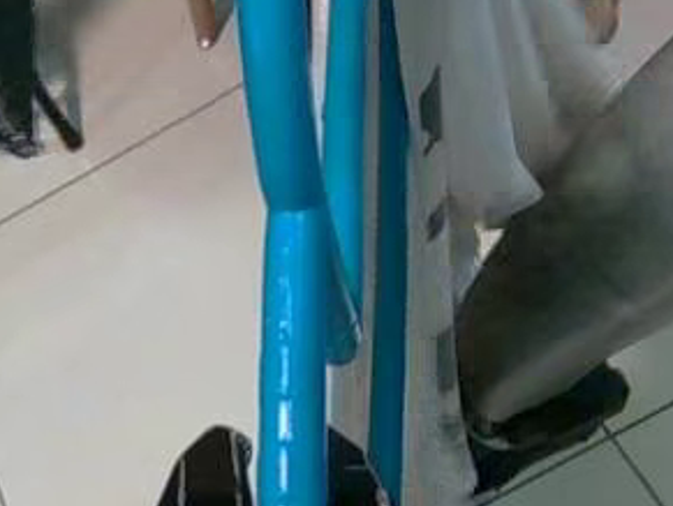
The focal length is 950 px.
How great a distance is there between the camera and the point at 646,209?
372 millimetres

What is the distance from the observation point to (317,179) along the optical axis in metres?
0.088

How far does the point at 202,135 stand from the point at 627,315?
78.7cm

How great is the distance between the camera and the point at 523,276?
45.9 centimetres

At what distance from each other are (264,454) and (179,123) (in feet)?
3.636

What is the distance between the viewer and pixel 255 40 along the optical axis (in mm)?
85

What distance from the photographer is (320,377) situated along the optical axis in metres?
0.082

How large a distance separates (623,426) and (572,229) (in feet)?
1.779

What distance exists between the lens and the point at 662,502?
2.845 ft

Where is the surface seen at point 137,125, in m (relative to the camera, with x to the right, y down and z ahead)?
(-0.249, -0.159, 1.166)

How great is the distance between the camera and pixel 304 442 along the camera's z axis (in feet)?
0.264

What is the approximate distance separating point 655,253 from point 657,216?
0.067ft

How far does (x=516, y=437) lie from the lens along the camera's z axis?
0.635 m

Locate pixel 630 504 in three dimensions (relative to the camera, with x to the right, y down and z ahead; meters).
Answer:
(0.254, 0.222, 0.868)

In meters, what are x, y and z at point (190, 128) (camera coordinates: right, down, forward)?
(-0.179, -0.153, 1.154)

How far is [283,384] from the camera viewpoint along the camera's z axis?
0.266 feet
